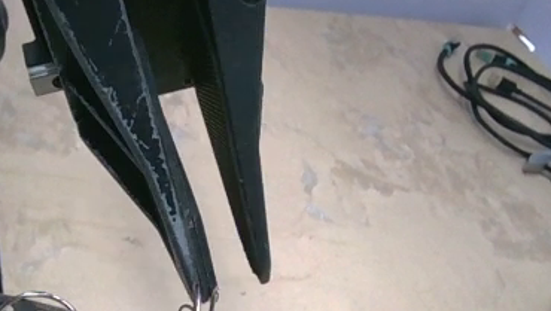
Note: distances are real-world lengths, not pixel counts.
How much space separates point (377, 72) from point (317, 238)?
0.957 feet

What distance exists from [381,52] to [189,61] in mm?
631

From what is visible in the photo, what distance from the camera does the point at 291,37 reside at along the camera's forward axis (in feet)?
2.43

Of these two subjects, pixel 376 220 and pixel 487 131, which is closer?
pixel 376 220

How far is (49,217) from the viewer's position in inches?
17.30

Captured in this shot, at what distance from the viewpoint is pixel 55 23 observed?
16.0 cm

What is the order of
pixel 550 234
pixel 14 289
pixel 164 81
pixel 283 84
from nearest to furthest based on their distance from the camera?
1. pixel 164 81
2. pixel 14 289
3. pixel 550 234
4. pixel 283 84

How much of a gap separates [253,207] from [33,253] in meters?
0.29

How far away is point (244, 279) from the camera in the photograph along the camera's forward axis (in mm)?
453

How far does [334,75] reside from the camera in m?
0.71

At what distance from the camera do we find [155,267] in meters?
0.44

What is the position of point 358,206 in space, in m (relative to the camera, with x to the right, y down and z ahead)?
(0.068, 0.044, 0.556)

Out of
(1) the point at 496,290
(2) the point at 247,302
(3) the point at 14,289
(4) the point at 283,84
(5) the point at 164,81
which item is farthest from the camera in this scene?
(4) the point at 283,84

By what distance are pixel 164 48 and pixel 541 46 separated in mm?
881

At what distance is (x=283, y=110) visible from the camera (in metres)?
0.63

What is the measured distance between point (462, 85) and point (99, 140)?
632mm

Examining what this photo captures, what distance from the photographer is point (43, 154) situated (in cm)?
48.4

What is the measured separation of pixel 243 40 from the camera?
0.17 meters

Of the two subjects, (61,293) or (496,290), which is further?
(496,290)

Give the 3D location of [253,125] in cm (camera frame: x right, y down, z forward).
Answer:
(-0.6, -0.8, 17.2)

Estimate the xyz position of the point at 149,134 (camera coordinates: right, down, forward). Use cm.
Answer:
(-3.3, -0.5, 16.6)

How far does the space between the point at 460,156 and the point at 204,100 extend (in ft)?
1.74

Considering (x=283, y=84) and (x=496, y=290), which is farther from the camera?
(x=283, y=84)
